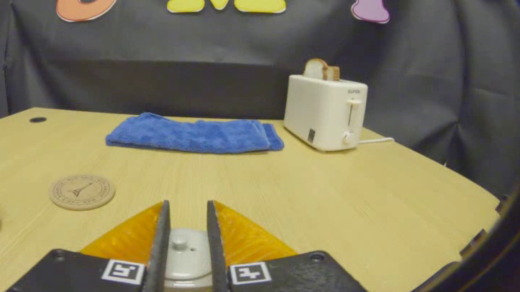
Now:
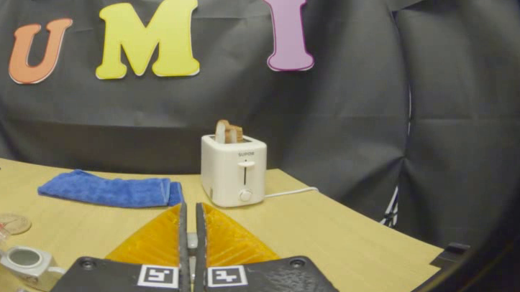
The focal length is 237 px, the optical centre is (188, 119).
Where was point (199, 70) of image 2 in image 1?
[285, 9]
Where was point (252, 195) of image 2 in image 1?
[352, 138]
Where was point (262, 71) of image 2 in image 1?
[346, 18]
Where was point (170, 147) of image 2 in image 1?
[250, 89]
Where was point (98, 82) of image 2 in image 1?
[170, 16]
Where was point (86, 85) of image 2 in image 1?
[155, 20]
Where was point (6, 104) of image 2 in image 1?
[53, 45]
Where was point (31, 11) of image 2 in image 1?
out of view
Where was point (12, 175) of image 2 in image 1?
[63, 125]
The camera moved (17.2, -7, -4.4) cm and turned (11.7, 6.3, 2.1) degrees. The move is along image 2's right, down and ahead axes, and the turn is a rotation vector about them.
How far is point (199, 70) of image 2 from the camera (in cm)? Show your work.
Same point in image 1: (285, 9)
Lens distortion: too large to triangulate
Depth by eye ≈ 74.1 cm
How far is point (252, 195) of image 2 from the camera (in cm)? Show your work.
Same point in image 1: (352, 138)
Lens distortion: too large to triangulate
Depth by eye ≈ 49.2 cm
